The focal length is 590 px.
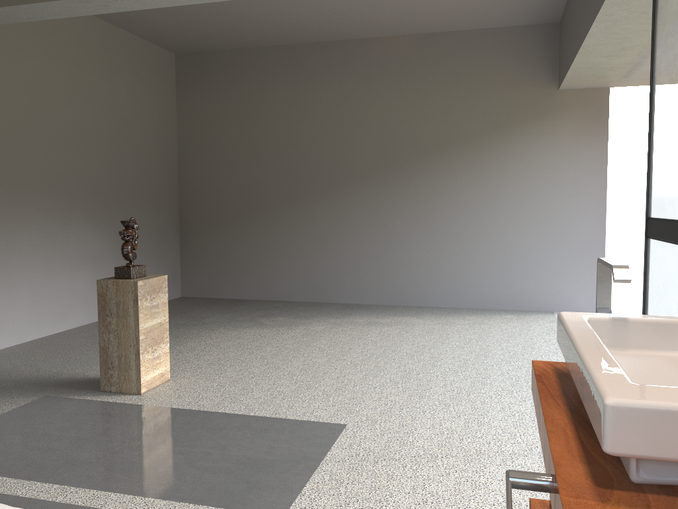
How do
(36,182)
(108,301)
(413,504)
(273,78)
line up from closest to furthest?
(413,504), (108,301), (36,182), (273,78)

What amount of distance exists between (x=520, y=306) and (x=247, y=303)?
3089mm

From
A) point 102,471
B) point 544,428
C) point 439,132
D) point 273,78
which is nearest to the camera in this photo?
point 544,428

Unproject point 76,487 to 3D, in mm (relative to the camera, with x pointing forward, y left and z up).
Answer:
(2401, 1073, -976)

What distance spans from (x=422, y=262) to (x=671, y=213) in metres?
3.00

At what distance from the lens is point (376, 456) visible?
2682 mm

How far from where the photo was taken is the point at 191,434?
2951 millimetres

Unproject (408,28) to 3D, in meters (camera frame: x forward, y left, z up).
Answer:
(6.20, -0.73, 2.33)

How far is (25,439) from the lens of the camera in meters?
2.90

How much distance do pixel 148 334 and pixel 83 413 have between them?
59 cm

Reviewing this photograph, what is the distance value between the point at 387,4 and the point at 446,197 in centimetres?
210

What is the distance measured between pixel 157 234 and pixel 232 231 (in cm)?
87

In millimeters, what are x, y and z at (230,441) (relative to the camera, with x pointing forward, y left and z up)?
(2865, 531, -938)

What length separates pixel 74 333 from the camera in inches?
209

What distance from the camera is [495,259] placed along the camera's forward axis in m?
6.37

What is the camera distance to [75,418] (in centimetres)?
318

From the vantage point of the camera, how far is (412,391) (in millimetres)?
3609

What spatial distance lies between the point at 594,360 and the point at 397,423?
2120mm

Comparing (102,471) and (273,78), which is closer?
(102,471)

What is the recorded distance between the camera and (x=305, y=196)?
6.88 metres

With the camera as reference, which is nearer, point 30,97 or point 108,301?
point 108,301

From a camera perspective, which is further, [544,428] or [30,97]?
[30,97]

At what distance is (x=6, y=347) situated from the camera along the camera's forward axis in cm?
478
